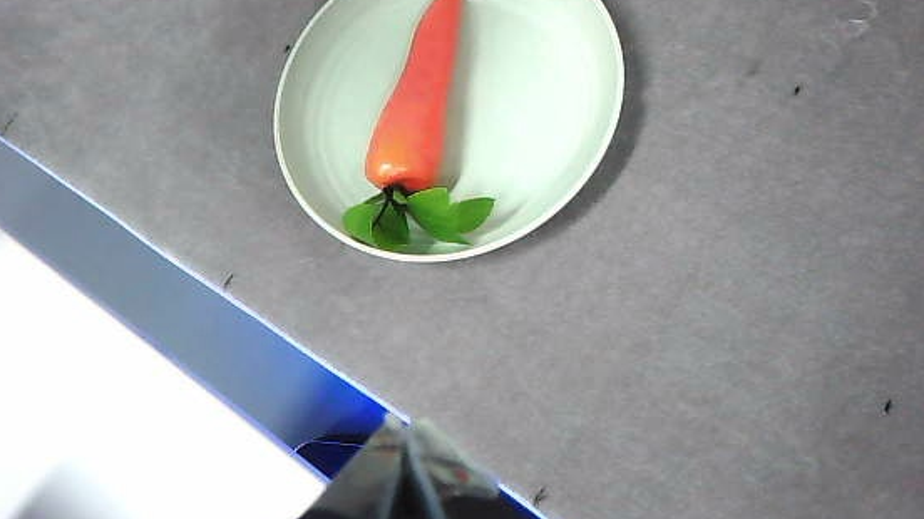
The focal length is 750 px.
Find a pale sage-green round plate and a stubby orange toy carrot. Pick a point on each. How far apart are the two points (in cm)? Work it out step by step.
Pale sage-green round plate: at (536, 94), depth ≈ 43.1 cm
Stubby orange toy carrot: at (402, 163), depth ≈ 40.3 cm
Gap in the image plane ≈ 8.8 cm
Depth gap = 43.1 − 40.3 = 2.8 cm
Distance = √(gap in the image plane² + depth gap²) = √(8.8² + 2.8²) = 9.2 cm
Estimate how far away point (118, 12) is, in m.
0.537
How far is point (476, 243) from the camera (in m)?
0.407
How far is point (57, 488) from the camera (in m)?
0.437
